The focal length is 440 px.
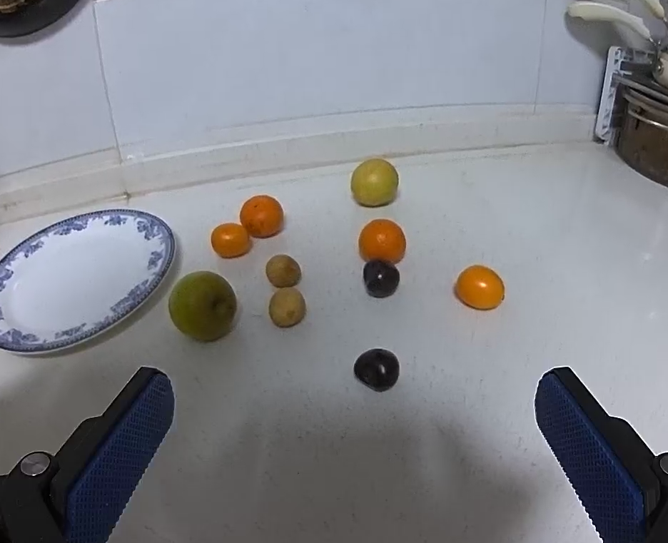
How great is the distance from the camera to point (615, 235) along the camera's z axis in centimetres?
40.2

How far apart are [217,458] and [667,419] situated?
0.293 m

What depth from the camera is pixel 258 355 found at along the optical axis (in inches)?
11.86

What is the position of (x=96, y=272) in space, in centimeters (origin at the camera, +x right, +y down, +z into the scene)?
(-22.5, 0.5, 37.4)

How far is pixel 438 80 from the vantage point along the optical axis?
20.75 inches

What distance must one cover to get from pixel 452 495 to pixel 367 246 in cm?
21.4

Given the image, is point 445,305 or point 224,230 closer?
point 445,305

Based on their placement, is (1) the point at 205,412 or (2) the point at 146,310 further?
(2) the point at 146,310

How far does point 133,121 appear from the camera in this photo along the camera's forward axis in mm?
469

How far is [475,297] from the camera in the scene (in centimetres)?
31.8

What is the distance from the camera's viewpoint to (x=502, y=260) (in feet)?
1.235

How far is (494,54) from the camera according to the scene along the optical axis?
51.6cm

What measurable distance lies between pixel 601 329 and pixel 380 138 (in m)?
0.360

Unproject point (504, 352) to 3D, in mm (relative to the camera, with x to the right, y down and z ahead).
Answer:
(119, 59, 291)

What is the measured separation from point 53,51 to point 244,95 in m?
0.247

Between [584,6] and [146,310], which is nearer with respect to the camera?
[146,310]

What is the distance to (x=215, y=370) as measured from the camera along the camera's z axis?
0.954ft

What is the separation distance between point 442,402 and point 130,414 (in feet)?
0.709

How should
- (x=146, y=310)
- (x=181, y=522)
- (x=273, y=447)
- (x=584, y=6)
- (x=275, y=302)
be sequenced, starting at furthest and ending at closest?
1. (x=584, y=6)
2. (x=146, y=310)
3. (x=275, y=302)
4. (x=273, y=447)
5. (x=181, y=522)

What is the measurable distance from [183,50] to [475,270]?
1.284 ft

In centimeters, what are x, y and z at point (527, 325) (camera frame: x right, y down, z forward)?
(14.6, 4.3, 31.1)

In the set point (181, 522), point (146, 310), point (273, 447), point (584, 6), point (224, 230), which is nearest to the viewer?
point (181, 522)

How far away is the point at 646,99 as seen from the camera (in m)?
0.465
